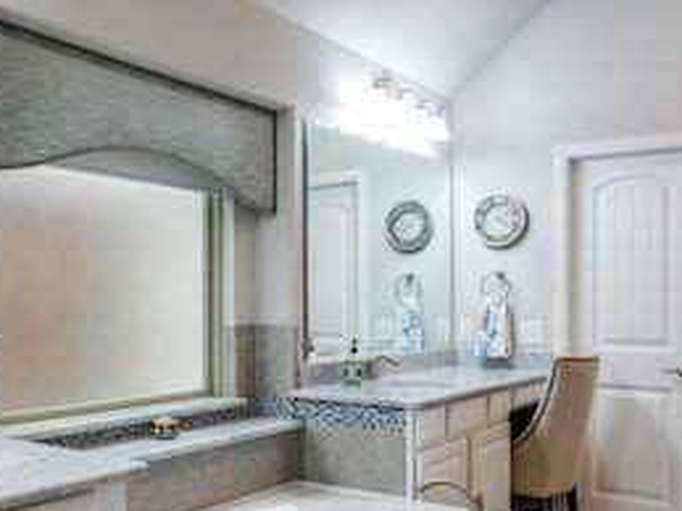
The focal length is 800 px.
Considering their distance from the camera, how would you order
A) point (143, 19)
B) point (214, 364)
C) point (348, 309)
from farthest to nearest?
1. point (348, 309)
2. point (214, 364)
3. point (143, 19)

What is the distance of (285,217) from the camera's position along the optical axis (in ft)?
11.0

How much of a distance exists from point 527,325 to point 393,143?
120 centimetres

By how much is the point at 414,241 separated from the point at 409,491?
67.5 inches

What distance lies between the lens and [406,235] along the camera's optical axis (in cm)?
435

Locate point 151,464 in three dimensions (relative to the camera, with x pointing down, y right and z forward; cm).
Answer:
(68, -62, 251)

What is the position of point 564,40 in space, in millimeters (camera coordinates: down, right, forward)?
(-1070, 1102, 4387)

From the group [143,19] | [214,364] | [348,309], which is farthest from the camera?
[348,309]

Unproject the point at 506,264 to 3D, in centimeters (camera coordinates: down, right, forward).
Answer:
(7, 86, 444)

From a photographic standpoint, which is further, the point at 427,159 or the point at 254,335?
the point at 427,159

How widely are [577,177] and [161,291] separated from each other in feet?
7.78

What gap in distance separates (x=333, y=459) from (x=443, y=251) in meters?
1.71

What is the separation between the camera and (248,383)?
10.8ft

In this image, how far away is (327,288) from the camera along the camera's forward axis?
144 inches

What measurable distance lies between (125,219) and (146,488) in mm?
988

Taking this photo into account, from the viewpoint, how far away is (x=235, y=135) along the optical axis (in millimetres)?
3161

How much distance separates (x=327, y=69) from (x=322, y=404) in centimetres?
145

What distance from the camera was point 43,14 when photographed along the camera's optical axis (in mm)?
2263

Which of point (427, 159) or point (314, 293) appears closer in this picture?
point (314, 293)

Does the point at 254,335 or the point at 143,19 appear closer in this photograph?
the point at 143,19

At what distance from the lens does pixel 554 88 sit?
14.4 ft

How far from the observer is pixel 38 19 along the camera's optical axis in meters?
2.25

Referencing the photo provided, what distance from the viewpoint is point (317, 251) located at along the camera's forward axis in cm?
359
